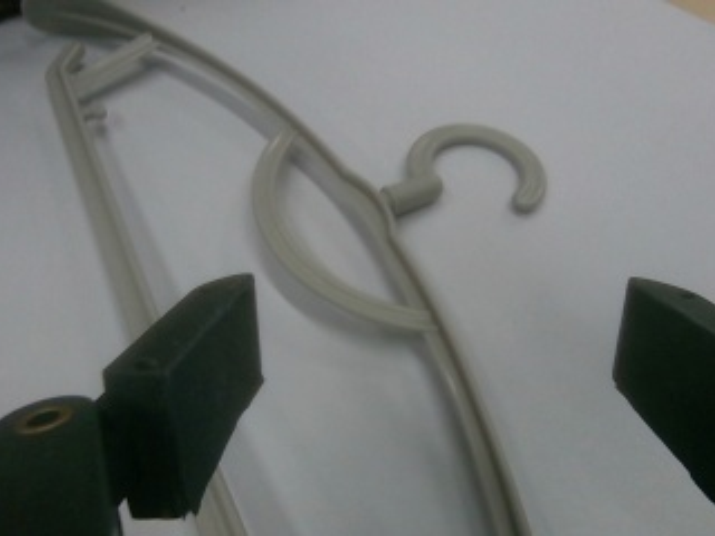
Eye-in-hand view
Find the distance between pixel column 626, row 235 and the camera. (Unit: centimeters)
Approximately 20.6 centimetres.
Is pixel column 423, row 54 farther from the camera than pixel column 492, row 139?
Yes
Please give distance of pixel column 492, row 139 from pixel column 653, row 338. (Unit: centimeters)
Roughly 17.1 centimetres in a straight line.
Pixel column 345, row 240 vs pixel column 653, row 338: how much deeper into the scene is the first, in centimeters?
That's about 12.2 centimetres.
